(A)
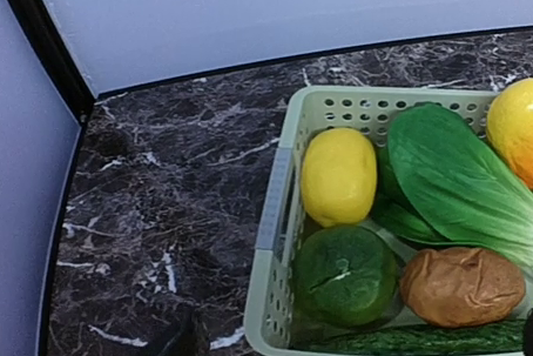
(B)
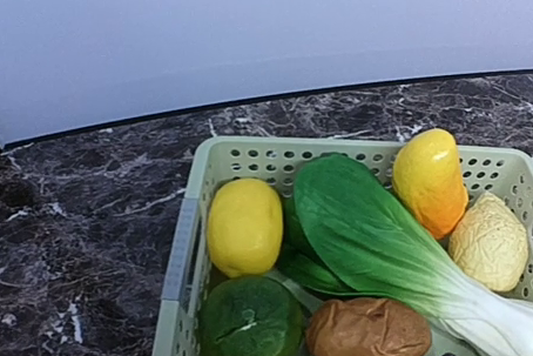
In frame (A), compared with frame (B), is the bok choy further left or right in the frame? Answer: right
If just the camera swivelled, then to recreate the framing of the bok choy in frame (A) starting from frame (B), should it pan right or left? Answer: left
